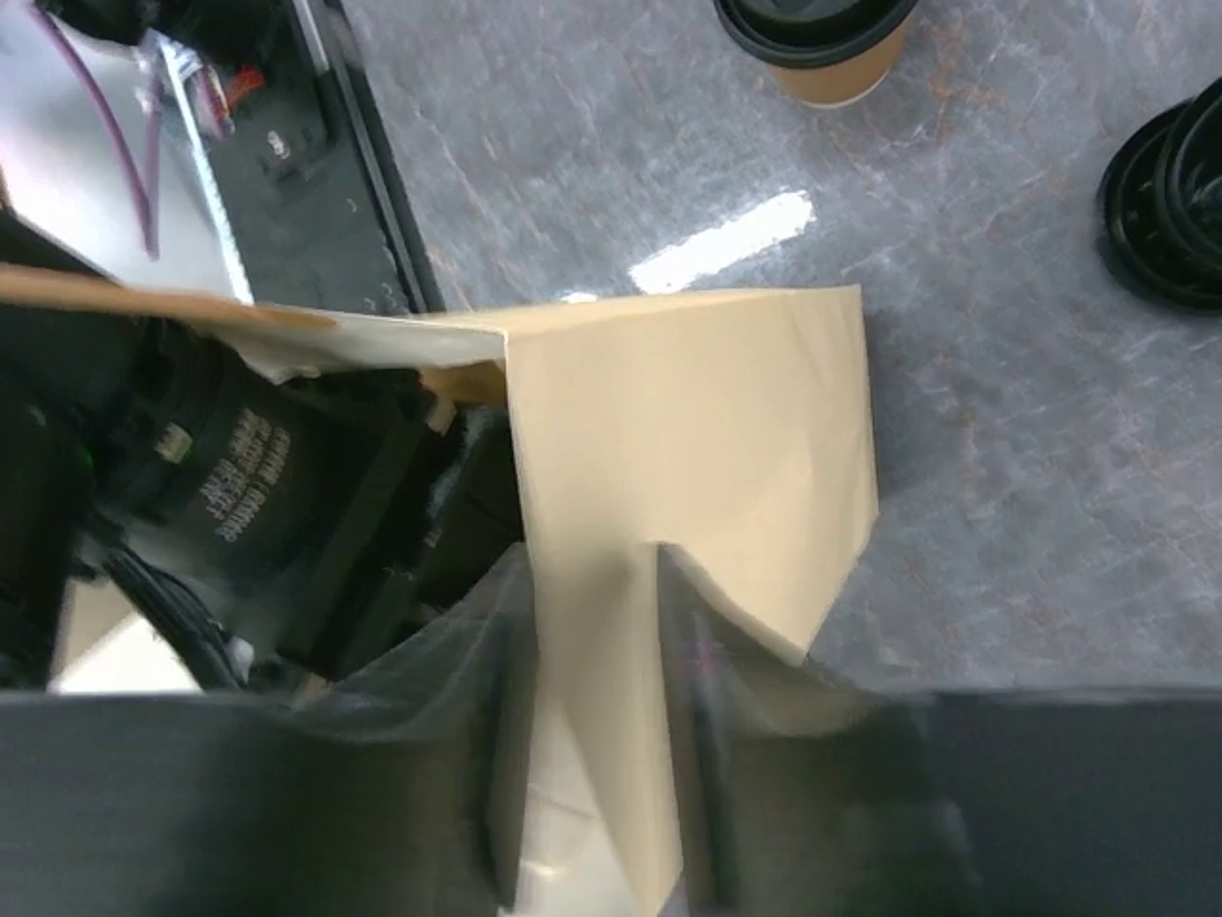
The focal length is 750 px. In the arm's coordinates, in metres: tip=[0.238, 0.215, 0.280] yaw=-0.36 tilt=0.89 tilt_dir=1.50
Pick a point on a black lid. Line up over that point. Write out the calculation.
Black lid: pixel (787, 33)
Where the gripper would land: (597, 564)
Error right in the image ≈ 0.021 m
Error up in the image ≈ 0.184 m
Image right, in the arm's axes = (cos(yaw), sin(yaw)) = (cos(-0.36), sin(-0.36)) = (0.936, -0.352)
Image up, in the arm's axes = (-sin(yaw), cos(yaw)) = (0.352, 0.936)
Move = error right × image right + error up × image up = 0.021 × (0.936, -0.352) + 0.184 × (0.352, 0.936) = (0.084, 0.165) m
Target = tip + move = (0.238, 0.215) + (0.084, 0.165) = (0.322, 0.380) m
Length of the move = √(0.084² + 0.165²) = 0.185 m
Lined up before moving (within 0.02 m)? 0.185 ≥ 0.02, so no
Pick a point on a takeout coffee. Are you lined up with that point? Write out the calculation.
Takeout coffee: pixel (829, 48)
Where the gripper would land: (597, 564)
Error right in the image ≈ 0.037 m
Error up in the image ≈ 0.177 m
Image right, in the arm's axes = (cos(yaw), sin(yaw)) = (cos(-0.36), sin(-0.36)) = (0.936, -0.352)
Image up, in the arm's axes = (-sin(yaw), cos(yaw)) = (0.352, 0.936)
Move = error right × image right + error up × image up = 0.037 × (0.936, -0.352) + 0.177 × (0.352, 0.936) = (0.097, 0.153) m
Target = tip + move = (0.238, 0.215) + (0.097, 0.153) = (0.335, 0.368) m
Length of the move = √(0.097² + 0.153²) = 0.181 m
Lined up (within 0.02 m)? 0.181 ≥ 0.02, so no
